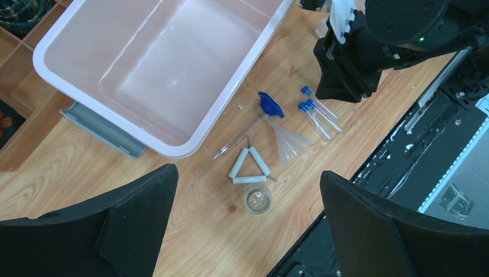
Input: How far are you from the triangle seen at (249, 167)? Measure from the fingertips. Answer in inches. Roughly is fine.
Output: roughly 11 in
